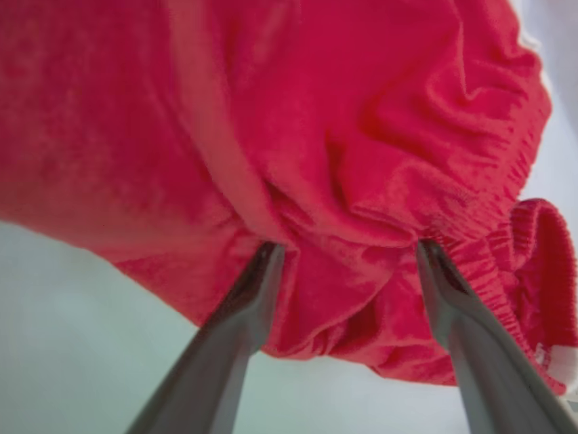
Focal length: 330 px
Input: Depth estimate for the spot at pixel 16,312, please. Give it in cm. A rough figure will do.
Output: around 12 cm
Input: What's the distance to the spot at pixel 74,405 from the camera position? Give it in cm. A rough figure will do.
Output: around 11 cm
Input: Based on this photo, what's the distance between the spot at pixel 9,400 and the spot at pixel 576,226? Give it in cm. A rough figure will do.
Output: around 25 cm
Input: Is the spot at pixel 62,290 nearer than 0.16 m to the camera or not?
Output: yes
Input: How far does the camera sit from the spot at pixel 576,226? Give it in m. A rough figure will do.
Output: around 0.15 m
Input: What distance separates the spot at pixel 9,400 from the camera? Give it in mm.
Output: around 112 mm
